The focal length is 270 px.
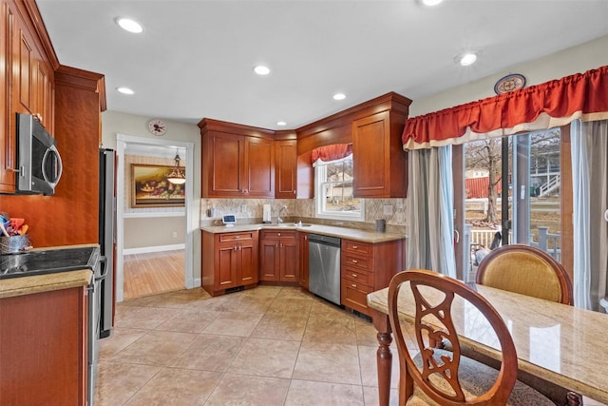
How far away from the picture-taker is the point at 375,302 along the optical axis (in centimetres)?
137

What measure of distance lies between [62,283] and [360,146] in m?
2.85

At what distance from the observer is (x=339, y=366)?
2.09 m

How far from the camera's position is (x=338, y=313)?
3072mm

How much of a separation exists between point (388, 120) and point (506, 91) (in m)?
1.02

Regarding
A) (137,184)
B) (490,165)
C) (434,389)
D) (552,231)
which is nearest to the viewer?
(434,389)

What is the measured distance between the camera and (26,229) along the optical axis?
199cm

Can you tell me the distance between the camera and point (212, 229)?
3625mm

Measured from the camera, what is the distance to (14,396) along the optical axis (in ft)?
4.09

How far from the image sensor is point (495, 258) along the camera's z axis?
1669 mm

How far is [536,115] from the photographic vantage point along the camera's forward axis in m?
2.01

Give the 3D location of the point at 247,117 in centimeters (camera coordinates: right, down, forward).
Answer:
(-76, -115, 362)

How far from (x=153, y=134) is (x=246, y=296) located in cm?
249

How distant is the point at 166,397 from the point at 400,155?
2.93 m

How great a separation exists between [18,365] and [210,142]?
299cm

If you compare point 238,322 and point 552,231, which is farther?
point 238,322

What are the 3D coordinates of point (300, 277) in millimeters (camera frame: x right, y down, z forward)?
(-47, 1058, 3836)

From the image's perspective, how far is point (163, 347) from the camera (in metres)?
2.35

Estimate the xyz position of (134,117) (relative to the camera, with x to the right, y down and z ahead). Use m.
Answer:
(-2.19, -1.11, 3.48)

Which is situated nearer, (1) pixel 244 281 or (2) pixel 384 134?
(2) pixel 384 134

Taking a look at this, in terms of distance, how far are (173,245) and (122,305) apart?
3.56 m

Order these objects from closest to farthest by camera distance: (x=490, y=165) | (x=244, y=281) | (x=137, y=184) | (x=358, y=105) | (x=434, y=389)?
1. (x=434, y=389)
2. (x=490, y=165)
3. (x=358, y=105)
4. (x=244, y=281)
5. (x=137, y=184)

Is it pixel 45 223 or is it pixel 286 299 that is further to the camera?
pixel 286 299
